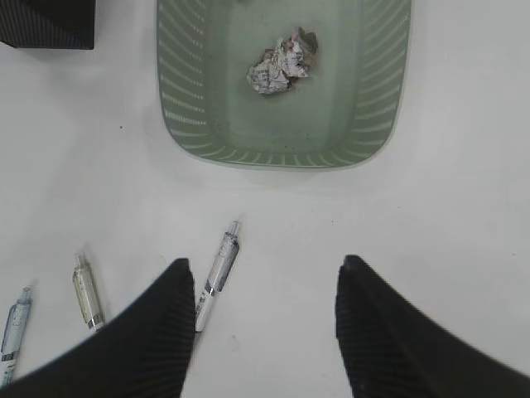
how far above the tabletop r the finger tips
9 inches
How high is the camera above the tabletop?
13 inches
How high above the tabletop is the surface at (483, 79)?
0 inches
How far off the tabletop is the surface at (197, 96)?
1 inch
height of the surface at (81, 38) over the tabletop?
1 inch
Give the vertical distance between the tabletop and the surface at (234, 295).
0 inches
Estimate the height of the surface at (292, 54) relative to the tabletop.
1 inch
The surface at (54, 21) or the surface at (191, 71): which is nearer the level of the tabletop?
the surface at (191, 71)
